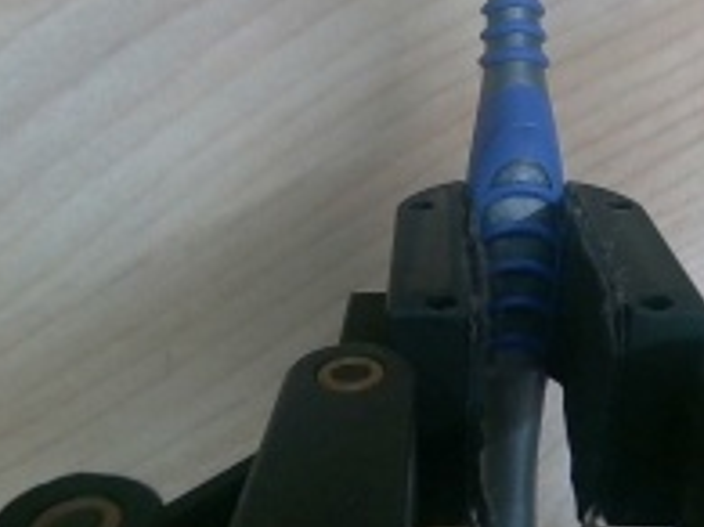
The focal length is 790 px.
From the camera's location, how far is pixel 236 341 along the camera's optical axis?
146 millimetres

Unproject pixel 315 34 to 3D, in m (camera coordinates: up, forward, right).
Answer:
(0.043, 0.148, -0.006)

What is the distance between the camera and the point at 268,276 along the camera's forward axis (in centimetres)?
14.6

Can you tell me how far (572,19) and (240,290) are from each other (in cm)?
8.1

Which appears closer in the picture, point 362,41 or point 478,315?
point 478,315

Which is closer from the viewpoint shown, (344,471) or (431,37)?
(344,471)

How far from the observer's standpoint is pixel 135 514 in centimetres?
6.3

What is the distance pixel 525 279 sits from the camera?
3.92 inches

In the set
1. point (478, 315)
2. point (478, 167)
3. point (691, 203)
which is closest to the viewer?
point (478, 315)

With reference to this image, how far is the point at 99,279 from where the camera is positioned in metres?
0.148

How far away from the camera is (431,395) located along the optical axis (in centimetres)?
7.8

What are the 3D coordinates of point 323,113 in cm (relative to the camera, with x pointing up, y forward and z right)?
(2.8, 14.7, -0.5)

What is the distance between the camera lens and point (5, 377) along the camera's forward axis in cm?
14.8

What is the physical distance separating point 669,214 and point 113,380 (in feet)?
0.351

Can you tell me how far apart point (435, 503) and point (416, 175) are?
3.03 inches

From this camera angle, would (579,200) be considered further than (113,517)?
Yes

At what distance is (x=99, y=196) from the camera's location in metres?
0.148

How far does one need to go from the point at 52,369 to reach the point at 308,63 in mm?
72

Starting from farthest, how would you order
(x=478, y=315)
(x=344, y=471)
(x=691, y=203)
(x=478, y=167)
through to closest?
(x=691, y=203) > (x=478, y=167) > (x=478, y=315) > (x=344, y=471)

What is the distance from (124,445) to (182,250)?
0.118 ft

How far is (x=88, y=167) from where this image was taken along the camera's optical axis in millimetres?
149

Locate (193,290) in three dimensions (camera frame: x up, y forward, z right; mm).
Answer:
(-5, 147, -28)
